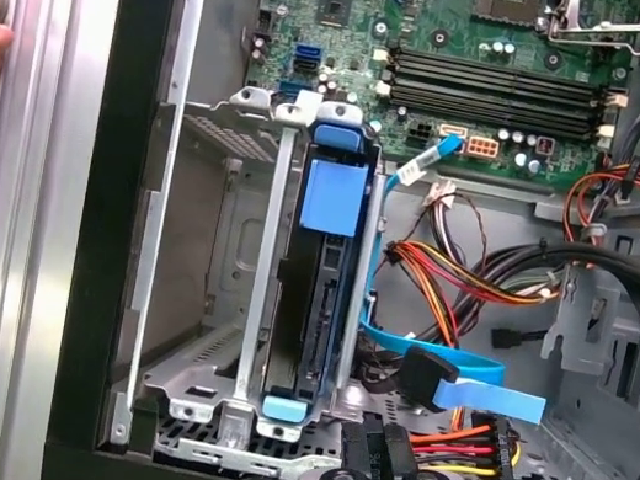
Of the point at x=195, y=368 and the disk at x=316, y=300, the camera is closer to the disk at x=316, y=300.
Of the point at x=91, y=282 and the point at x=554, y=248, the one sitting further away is the point at x=554, y=248.
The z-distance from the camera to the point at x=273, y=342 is 19.2 cm.
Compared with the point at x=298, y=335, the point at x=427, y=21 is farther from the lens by 13.1 cm.
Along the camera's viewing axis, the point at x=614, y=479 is 23.0 cm out.
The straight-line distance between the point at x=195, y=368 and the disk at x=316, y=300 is 7.4 cm.
